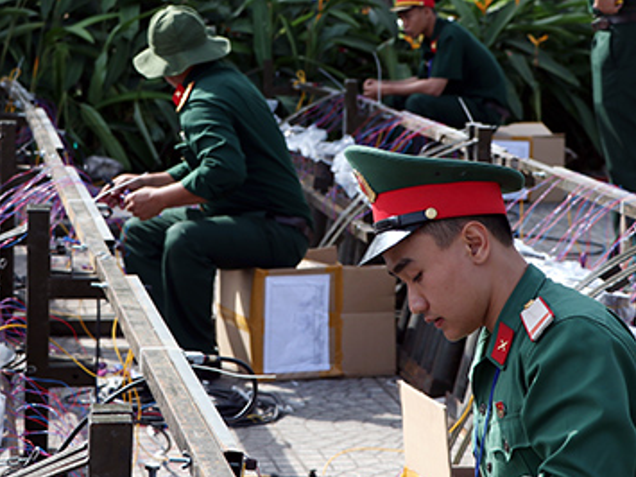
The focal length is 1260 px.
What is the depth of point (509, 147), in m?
8.047
